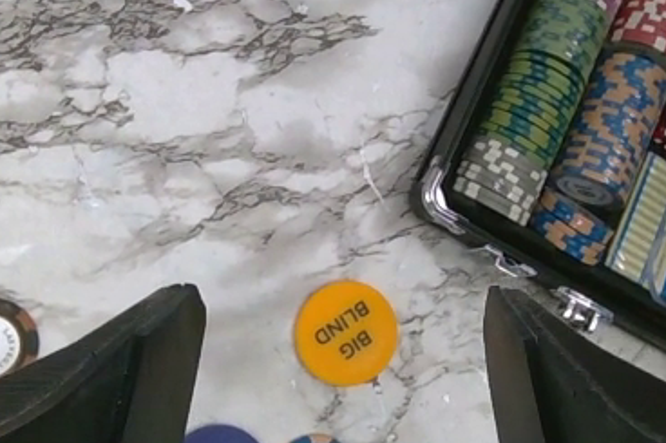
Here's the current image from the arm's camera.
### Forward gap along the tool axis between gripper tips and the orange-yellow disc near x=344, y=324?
around 3.6 inches

